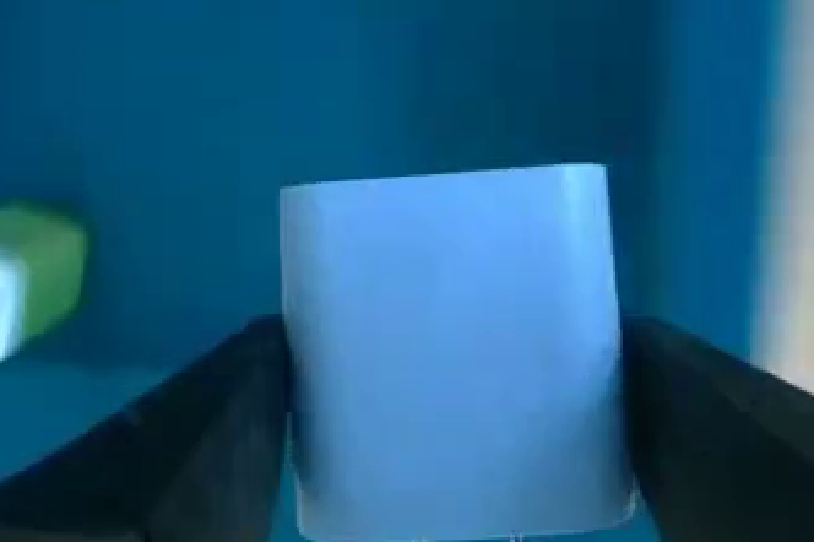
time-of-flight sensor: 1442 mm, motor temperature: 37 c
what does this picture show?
it's a close-up of a dark two-fingered gripper holding a smooth, pale bluish block-like object against a blue background.
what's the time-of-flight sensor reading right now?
the time-of-flight sensor reads 1442 mm.
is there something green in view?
yes, on the left
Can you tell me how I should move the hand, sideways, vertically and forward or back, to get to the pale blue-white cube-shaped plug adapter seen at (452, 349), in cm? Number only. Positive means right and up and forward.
(-0.4, +0.8, -1.0)
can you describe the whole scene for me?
a pale blue-white, boxy object with rounded edges is held between two dark gripper fingers. the background is a blurry deep blue, with a green and white object partly in view on the left. there's also a blurry pale strip along the right edge.
